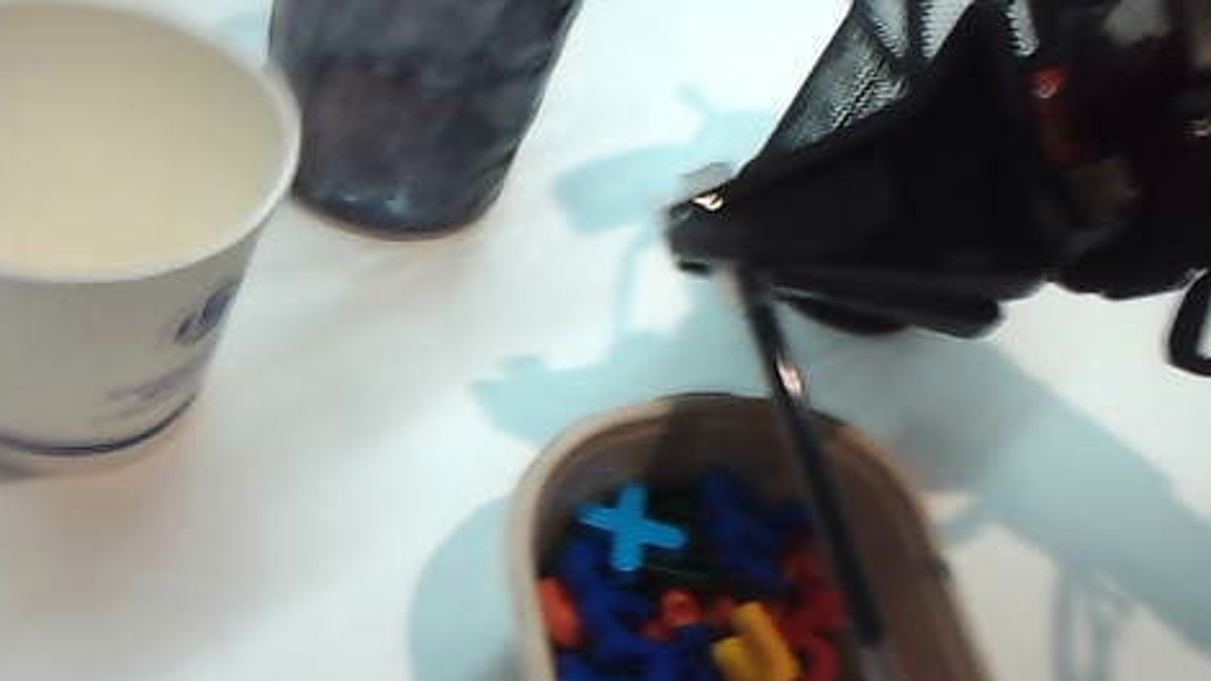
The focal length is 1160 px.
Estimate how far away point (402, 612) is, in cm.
28.1
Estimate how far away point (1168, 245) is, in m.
0.25
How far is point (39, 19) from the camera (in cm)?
23.2
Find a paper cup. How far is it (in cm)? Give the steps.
Pixel: (114, 155)
Opposite edges: (114, 6), (114, 453)
Size in the image = 453 - 6 = 447 px
Physical size ≈ 9.7 cm
Distance from the camera = focal length * physical size / size in the image = 1160 * 9.7 / 447 = 25.2 cm
